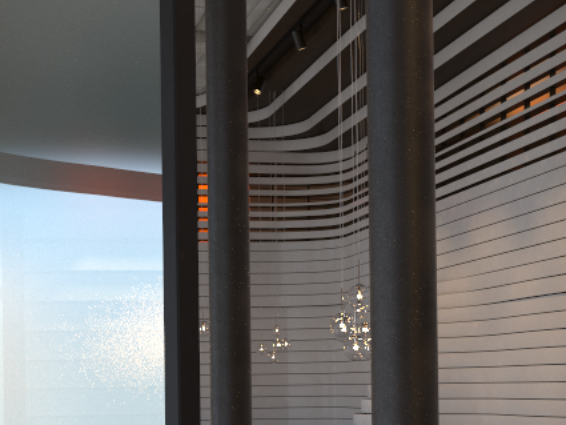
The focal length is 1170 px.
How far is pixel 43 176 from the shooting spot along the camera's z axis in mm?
1901

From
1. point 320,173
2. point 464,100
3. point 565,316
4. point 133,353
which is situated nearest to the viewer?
point 133,353

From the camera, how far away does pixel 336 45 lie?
1519cm

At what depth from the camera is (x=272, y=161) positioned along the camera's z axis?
1937 centimetres

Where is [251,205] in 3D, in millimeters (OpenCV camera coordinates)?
(-504, -90, 19165)

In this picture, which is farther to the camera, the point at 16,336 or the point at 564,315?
the point at 564,315

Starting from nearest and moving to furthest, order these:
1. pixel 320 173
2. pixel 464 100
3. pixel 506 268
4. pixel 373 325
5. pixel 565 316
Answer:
pixel 373 325 → pixel 565 316 → pixel 506 268 → pixel 464 100 → pixel 320 173

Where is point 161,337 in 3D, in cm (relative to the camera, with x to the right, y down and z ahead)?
(-18, 19, 177)

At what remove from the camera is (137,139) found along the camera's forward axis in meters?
1.83

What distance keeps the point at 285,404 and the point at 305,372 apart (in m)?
0.61

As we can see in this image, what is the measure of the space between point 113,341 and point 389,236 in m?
4.68

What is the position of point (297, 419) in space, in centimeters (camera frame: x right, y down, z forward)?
(22, 333, 1880)

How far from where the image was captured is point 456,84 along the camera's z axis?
14693 millimetres

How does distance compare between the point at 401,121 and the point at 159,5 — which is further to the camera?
the point at 401,121

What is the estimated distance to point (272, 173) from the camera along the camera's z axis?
19.4 m

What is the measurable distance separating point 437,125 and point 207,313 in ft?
18.2

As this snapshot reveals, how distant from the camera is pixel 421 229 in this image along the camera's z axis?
21.0 ft

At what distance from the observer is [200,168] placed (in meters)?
19.2

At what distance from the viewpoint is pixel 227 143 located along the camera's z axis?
1080 centimetres

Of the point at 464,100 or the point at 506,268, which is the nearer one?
the point at 506,268

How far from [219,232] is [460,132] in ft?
15.9

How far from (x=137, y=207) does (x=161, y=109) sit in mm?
153

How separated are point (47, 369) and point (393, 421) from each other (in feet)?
15.1
